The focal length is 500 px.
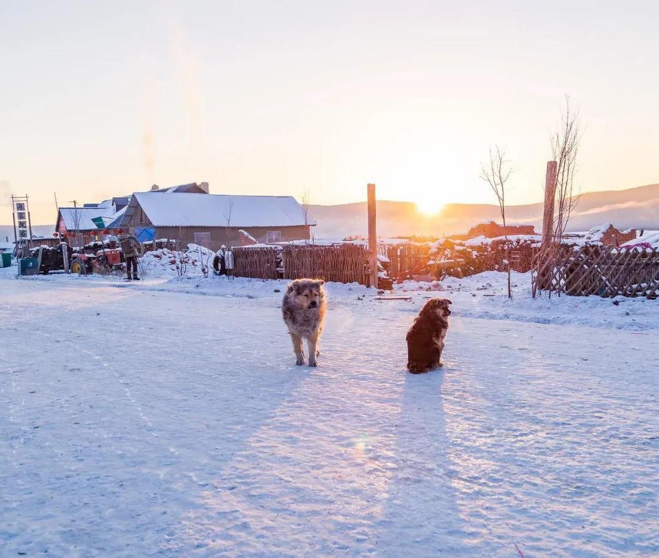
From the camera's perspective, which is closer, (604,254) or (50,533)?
(50,533)

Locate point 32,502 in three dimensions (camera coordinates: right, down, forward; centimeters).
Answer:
(-197, 148, 333)

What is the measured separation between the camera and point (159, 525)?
303 centimetres

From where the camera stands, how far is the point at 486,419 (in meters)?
4.78

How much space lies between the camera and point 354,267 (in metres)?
19.0

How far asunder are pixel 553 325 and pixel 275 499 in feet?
30.2

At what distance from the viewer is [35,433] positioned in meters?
4.54

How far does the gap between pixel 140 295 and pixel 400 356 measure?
516 inches

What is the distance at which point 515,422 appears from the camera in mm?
4703

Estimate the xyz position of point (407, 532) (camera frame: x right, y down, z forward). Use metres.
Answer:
(0.45, 1.48, 2.94)

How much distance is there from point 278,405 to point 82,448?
189cm

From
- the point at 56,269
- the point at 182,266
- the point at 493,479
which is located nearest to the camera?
the point at 493,479

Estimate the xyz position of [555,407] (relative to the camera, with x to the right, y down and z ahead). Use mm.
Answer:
(2305, 1309, 5141)

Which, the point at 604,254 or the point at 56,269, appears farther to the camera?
the point at 56,269

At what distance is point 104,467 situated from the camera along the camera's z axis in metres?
3.83

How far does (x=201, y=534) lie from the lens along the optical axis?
294cm

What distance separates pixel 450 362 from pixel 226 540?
4.99 m

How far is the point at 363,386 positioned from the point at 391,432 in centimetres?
152

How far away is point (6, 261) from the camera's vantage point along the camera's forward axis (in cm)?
4778

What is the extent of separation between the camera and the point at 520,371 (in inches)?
263

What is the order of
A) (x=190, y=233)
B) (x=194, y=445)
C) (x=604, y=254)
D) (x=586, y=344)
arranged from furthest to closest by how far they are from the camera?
(x=190, y=233), (x=604, y=254), (x=586, y=344), (x=194, y=445)

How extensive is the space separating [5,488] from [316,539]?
2.28m

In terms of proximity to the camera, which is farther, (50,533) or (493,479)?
(493,479)
